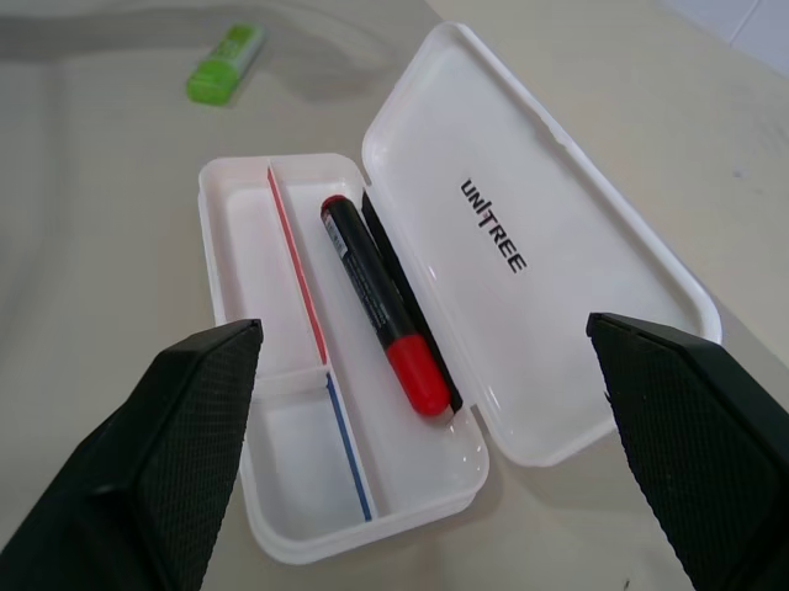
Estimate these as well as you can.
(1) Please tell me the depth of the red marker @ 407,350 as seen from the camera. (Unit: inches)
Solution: ~7.7in
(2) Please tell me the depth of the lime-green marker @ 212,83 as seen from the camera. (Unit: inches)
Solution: ~12.3in
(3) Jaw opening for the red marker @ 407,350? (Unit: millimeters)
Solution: ~16mm
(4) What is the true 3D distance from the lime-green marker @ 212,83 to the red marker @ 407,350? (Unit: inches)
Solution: ~9.1in
